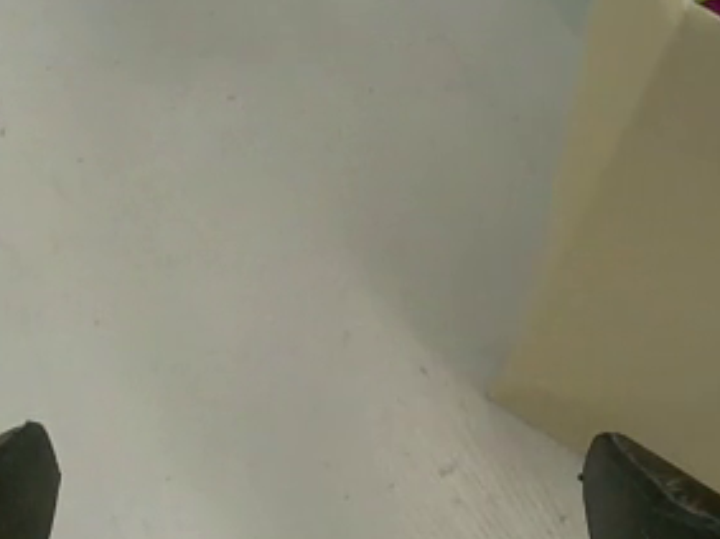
**What's the depth to the surface at (217, 341), in centimeters?**
The depth is 39.8 cm.

**Is the surface at (454, 34) less than 35 cm out from the lens?**
no

**is the surface at (67, 133) further away than 29 cm from cam**
yes

